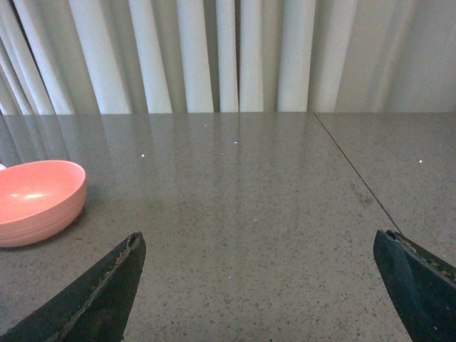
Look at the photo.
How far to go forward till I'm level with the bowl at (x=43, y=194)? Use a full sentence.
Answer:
Depth-wise, along the approach, the bowl at (x=43, y=194) lies in front of the fingers by 240 mm.
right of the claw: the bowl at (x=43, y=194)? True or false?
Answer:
False.
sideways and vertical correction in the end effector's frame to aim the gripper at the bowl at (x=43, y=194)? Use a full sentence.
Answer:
In the end effector's frame, pointing the fingers straight at the bowl at (x=43, y=194) calls for a shift of 259 mm to the left and 144 mm down.
